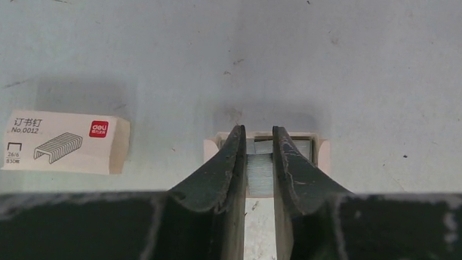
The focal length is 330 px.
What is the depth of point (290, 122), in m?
0.183
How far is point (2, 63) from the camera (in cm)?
17.8
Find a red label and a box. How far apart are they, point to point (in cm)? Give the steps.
Red label: pixel (98, 131), depth ≈ 16.1 cm
Box: pixel (65, 142), depth ≈ 15.8 cm
Difference across the image ≈ 1.6 cm
Depth difference = 16.1 - 15.8 = 0.3 cm
Distance = sqrt(difference across the image^2 + depth difference^2) = sqrt(1.6^2 + 0.3^2) = 1.6 cm
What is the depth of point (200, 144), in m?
0.181
